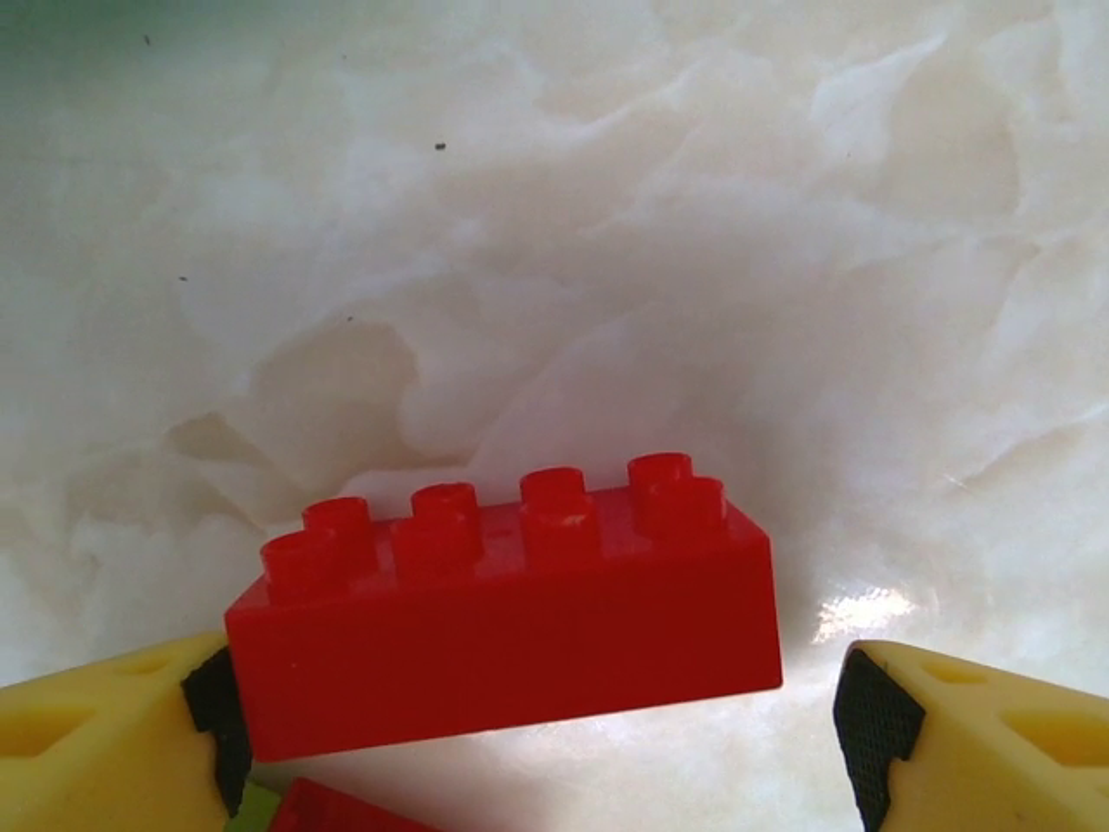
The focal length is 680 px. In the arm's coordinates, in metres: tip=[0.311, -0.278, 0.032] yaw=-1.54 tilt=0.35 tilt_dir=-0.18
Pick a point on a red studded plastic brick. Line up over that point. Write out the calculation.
Red studded plastic brick: pixel (505, 626)
Spot straight below the gripper: (548, 670)
Gap right in the picture: about -0.006 m
Gap up in the picture: about 0.013 m
Picture right, in the arm's axes = (cos(yaw), sin(yaw)) = (cos(-1.54), sin(-1.54)) = (0.031, -1.000)
Picture up, in the arm's axes = (-sin(yaw), cos(yaw)) = (1.000, 0.031)
Move = gap right * picture right + gap up * picture up = -0.006 * (0.031, -1.000) + 0.013 * (1.000, 0.031) = (0.013, 0.006) m
Goal = tip + move = (0.311, -0.278) + (0.013, 0.006) = (0.324, -0.272) m
Length of the move = sqrt(0.013^2 + 0.006^2) = 0.014 m
Lined up already (within 0.02 m)? 0.014 < 0.02, so yes
